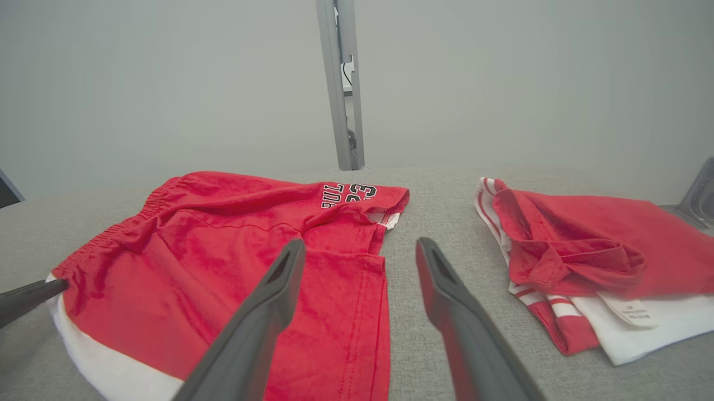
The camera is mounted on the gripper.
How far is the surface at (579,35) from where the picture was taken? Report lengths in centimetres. I'd say 55.6 centimetres.
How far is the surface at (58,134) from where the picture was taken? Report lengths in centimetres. I'd say 67.2 centimetres.
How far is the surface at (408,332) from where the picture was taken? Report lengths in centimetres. I'd say 18.9 centimetres.
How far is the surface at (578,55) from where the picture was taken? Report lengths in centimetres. I'd say 57.6 centimetres.
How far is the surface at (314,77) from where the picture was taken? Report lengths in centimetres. I'd say 61.9 centimetres.
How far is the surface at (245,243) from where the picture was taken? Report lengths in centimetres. I'd say 26.1 centimetres.
